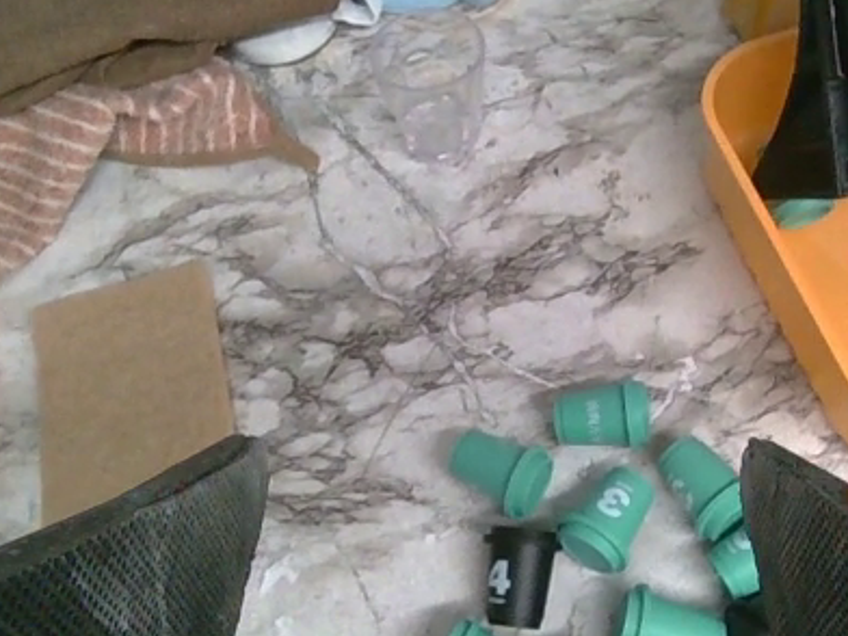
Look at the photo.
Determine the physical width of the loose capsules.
0.028 metres
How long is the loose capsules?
0.048 metres
